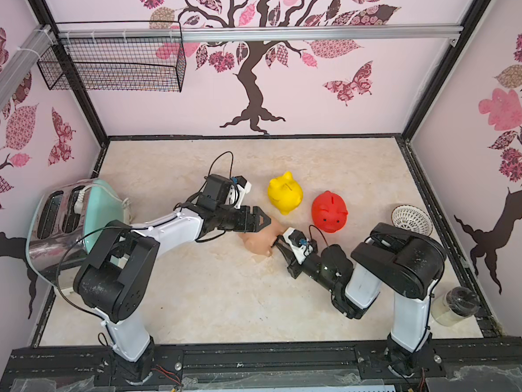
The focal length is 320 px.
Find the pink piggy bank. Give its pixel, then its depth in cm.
(261, 241), 86.3 cm
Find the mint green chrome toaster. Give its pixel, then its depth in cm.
(66, 219), 79.8 cm
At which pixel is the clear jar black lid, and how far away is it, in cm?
(459, 303), 74.1 cm
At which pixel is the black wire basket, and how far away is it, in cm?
(65, 65), 98.9 cm
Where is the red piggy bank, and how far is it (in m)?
(329, 211), 0.917 m
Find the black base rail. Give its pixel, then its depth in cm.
(483, 378), 73.7 cm
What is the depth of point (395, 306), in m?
0.598
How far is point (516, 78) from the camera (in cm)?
79.2
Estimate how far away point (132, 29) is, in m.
0.932
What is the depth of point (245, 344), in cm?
80.0
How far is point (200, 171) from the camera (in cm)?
114.1
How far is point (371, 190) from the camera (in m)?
1.084
